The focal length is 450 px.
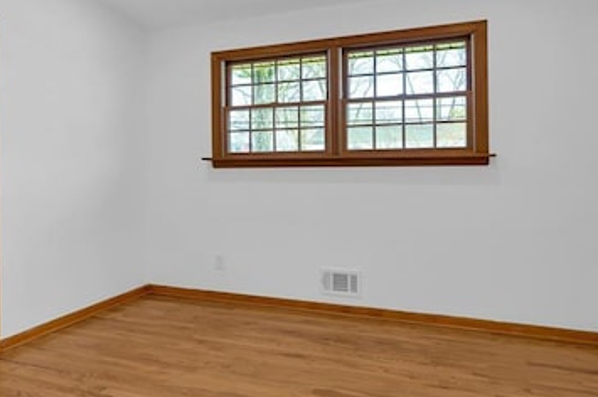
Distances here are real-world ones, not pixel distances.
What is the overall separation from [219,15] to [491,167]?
2487 mm

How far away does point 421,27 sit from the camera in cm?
324

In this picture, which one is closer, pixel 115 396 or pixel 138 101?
pixel 115 396

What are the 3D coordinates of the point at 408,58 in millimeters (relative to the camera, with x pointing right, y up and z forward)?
(832, 1081, 3377)

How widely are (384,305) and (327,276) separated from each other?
48cm

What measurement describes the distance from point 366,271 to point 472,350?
3.00 ft

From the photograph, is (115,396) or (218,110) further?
(218,110)

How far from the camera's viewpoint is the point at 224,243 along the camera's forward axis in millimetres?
3955

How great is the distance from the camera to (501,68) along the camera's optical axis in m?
3.09

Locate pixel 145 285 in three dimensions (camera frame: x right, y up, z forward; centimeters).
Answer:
(-143, -79, 423)

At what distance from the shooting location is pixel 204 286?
13.3ft

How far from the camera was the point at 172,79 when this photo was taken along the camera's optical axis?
403 cm

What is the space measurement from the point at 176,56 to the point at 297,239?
1994 mm

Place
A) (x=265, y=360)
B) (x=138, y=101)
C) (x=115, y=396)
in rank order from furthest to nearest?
1. (x=138, y=101)
2. (x=265, y=360)
3. (x=115, y=396)

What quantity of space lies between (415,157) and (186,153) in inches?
79.2

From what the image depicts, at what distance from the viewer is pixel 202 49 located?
3.90 m

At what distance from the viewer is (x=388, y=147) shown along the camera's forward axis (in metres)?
3.45

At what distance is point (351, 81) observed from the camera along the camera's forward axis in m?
3.55

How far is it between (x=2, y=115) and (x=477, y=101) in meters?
3.18

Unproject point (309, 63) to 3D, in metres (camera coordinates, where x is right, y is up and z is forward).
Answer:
(0.08, 1.14, 3.68)

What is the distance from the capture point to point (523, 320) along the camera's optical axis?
318cm

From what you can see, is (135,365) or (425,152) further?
(425,152)

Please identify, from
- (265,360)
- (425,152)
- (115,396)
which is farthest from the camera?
(425,152)
